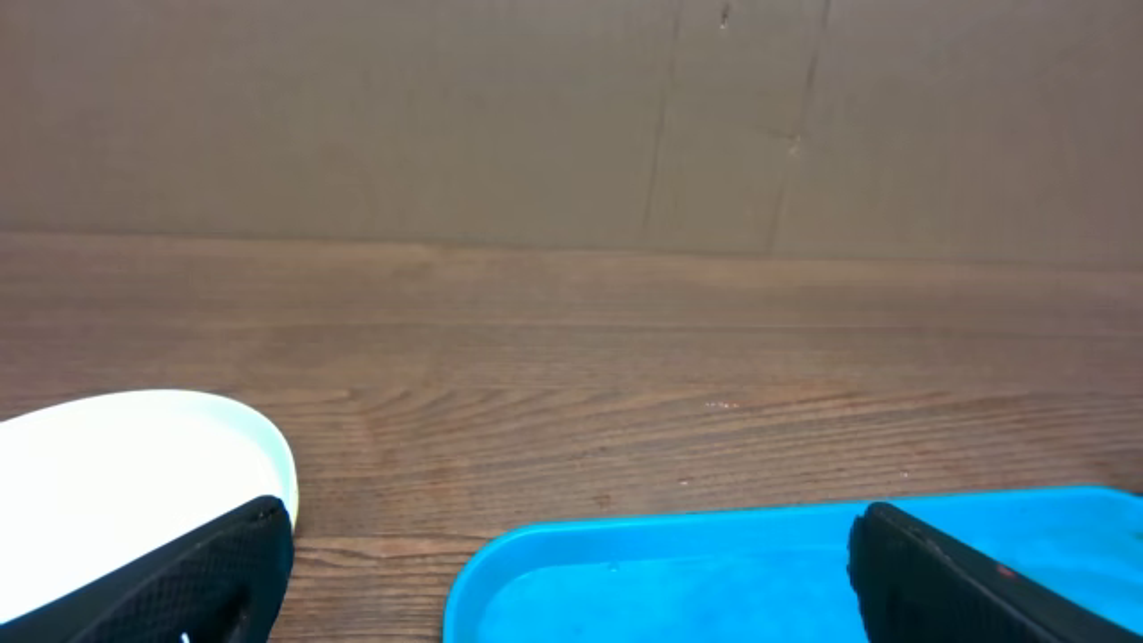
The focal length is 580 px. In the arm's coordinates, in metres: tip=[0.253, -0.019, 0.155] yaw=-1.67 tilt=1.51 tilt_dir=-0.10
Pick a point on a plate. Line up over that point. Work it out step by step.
Plate: at (125, 472)
Spot straight below the gripper: below the image
Offset right in the image ~ -0.219 m
Offset up in the image ~ 0.153 m
Image right, in the arm's axes = (cos(yaw), sin(yaw)) = (cos(-1.67), sin(-1.67)) = (-0.099, -0.995)
Image up, in the arm's axes = (-sin(yaw), cos(yaw)) = (0.995, -0.099)
Move = offset right * image right + offset up * image up = -0.219 * (-0.099, -0.995) + 0.153 * (0.995, -0.099) = (0.174, 0.203) m
New position = tip + move = (0.253, -0.019) + (0.174, 0.203) = (0.427, 0.184) m
Distance to move = sqrt(0.174**2 + 0.203**2) = 0.267 m
Lined up to begin with (within 0.02 m)? 0.267 >= 0.02, so no
